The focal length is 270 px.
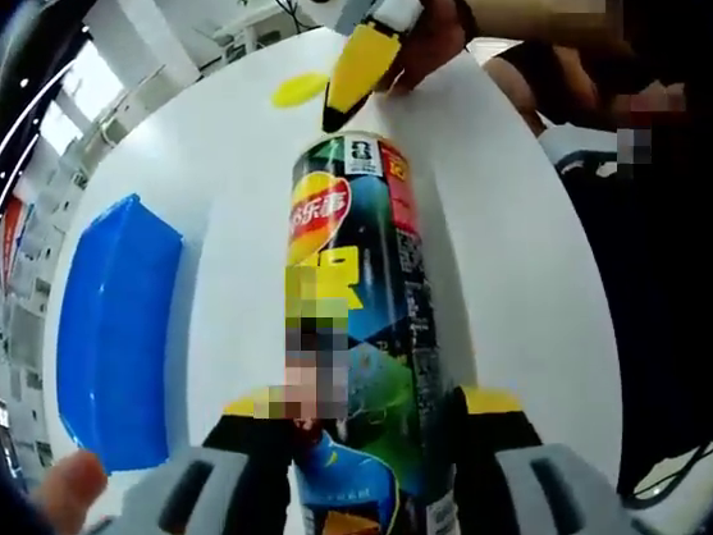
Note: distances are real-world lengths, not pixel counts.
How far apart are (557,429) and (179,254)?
32.2 cm

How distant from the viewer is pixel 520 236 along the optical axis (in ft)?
0.478

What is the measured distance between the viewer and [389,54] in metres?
0.106

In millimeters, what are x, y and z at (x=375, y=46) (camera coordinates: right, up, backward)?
(8, 113, -104)

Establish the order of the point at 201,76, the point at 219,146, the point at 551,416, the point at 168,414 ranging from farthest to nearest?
1. the point at 201,76
2. the point at 219,146
3. the point at 168,414
4. the point at 551,416

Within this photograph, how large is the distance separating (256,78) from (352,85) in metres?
0.371

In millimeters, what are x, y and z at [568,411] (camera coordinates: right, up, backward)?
(116, -82, -99)

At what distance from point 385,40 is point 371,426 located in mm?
170

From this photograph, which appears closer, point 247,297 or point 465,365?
point 465,365

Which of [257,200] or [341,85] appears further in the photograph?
[257,200]

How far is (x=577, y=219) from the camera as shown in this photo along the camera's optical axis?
137mm

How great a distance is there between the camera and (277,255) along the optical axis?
18.7 cm

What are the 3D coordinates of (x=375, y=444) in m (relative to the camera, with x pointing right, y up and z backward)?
(0.005, -0.054, -0.069)

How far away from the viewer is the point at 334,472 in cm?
6.6

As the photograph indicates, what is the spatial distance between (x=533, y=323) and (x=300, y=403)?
126mm

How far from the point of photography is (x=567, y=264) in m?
0.130

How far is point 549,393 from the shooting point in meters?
0.107

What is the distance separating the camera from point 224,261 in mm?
200

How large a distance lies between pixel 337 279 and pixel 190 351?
0.165 meters

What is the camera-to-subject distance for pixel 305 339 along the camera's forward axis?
8.7 centimetres

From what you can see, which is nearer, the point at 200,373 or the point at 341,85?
the point at 341,85

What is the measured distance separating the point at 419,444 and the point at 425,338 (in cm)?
3.8

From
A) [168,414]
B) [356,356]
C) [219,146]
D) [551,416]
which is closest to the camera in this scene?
[356,356]
